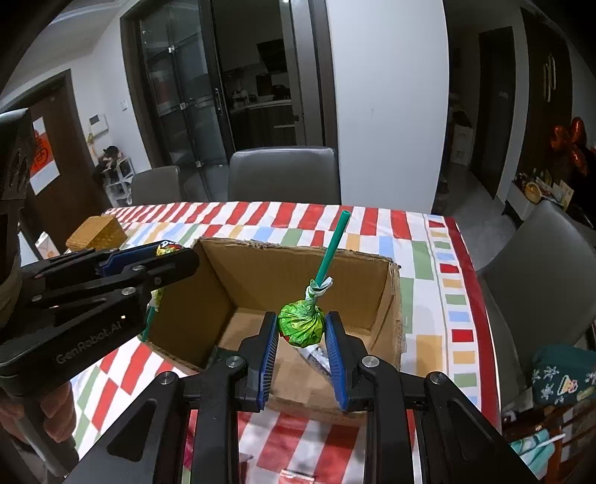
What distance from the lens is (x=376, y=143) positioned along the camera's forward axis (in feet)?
3.575

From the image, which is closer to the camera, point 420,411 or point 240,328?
point 420,411

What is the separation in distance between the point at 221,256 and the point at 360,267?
0.548ft

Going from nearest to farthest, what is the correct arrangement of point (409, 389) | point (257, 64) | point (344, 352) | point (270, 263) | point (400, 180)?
point (409, 389), point (344, 352), point (270, 263), point (400, 180), point (257, 64)

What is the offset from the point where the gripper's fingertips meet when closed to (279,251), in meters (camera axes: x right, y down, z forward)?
(-0.024, -0.042, 0.113)

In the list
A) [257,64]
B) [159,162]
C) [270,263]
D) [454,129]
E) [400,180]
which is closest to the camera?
[270,263]

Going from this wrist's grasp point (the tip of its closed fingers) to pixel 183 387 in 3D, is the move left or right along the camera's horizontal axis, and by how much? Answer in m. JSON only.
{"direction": "left", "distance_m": 0.044}

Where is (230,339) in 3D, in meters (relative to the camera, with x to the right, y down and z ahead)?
(-0.106, 0.125, 0.319)

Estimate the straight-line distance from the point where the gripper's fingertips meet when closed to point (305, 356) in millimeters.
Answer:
181

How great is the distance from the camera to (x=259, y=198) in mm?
717

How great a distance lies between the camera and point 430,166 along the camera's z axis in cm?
107.3

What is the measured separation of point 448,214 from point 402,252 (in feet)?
5.767

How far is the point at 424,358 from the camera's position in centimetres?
26.8

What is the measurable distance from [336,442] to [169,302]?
0.255m

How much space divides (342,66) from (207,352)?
1.253 m

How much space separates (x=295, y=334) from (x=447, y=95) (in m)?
1.302

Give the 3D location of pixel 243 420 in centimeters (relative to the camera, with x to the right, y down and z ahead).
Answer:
(-7.4, 21.1, 23.4)

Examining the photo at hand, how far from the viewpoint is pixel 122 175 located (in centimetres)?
153.6

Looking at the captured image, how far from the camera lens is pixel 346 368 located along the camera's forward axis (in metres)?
0.077

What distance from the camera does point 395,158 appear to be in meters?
1.115

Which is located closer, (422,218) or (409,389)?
(409,389)

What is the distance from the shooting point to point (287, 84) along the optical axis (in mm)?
2739

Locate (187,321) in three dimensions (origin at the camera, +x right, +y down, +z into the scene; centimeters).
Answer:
(-14.2, 8.0, 25.4)

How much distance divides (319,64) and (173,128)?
4.116 feet

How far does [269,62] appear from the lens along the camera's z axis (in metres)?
2.506

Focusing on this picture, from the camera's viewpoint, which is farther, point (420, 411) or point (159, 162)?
point (159, 162)

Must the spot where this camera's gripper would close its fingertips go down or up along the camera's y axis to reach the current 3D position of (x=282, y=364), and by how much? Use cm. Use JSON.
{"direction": "down", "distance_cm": 10.9}
